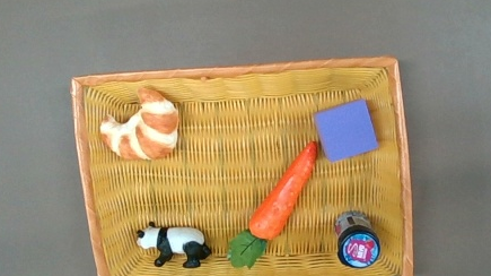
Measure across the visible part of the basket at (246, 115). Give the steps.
True size ≈ 40.0 cm
Edge pixels: (83, 192), (409, 171)
Apparent size = √((409 − 83)² + (192 − 171)²) = 327 px
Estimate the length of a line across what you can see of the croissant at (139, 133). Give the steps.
True size ≈ 9.6 cm
Edge pixels: (117, 153), (173, 104)
Apparent size = √((173 − 117)² + (153 − 104)²) = 74 px
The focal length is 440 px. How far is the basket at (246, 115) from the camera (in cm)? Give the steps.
Distance from the camera = focal length × true size ÷ apparent size = 440 × 40.0 ÷ 327 = 53.8 cm
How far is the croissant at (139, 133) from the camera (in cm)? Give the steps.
Distance from the camera = focal length × true size ÷ apparent size = 440 × 9.6 ÷ 74 = 57.1 cm
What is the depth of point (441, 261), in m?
0.598
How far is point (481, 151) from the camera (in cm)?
58.2
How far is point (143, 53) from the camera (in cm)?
58.6
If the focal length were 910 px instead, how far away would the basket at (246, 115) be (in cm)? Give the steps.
Distance from the camera = focal length × true size ÷ apparent size = 910 × 40.0 ÷ 327 = 111.3 cm
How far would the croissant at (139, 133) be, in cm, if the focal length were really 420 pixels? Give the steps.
Distance from the camera = focal length × true size ÷ apparent size = 420 × 9.6 ÷ 74 = 54.5 cm
